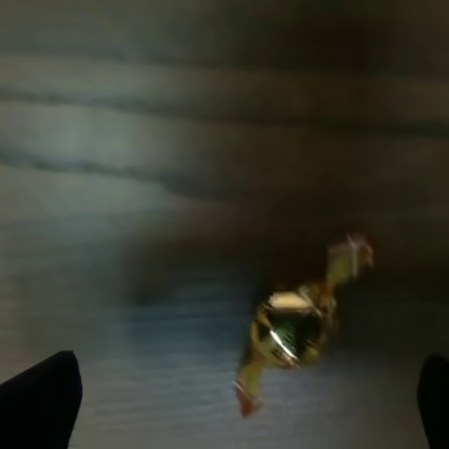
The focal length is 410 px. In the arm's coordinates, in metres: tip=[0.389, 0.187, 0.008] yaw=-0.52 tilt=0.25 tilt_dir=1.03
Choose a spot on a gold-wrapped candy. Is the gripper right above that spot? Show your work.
Gold-wrapped candy: pixel (293, 327)
Where the gripper would land: (254, 330)
Gap right in the image ≈ 0.010 m
Gap up in the image ≈ 0.002 m
Image right, in the arm's axes = (cos(yaw), sin(yaw)) = (cos(-0.52), sin(-0.52)) = (0.868, -0.497)
Image up, in the arm's axes = (-sin(yaw), cos(yaw)) = (0.497, 0.868)
Move = gap right × image right + gap up × image up = 0.010 × (0.868, -0.497) + 0.002 × (0.497, 0.868) = (0.010, -0.003) m
Target = tip + move = (0.389, 0.187) + (0.010, -0.003) = (0.399, 0.184) m
Length of the move = √(0.010² + (-0.003)²) = 0.010 m
Lined up (within 0.02 m)? 0.010 < 0.02, so yes
